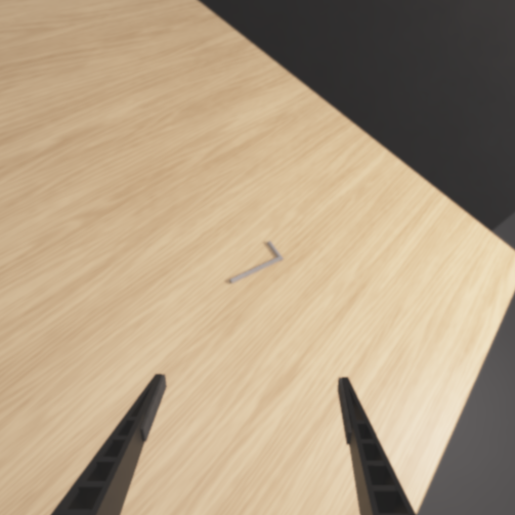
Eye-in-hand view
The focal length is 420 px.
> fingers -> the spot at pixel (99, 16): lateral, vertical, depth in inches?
Shift 6.8 inches left, 6.4 inches up and 13.9 inches forward.
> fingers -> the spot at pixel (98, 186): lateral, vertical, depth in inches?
Shift 5.0 inches left, 1.3 inches up and 6.9 inches forward.
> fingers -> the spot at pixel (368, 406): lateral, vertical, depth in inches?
Shift 2.8 inches right, 3.8 inches down and 3.5 inches forward.
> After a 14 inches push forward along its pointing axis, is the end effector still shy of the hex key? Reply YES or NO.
NO
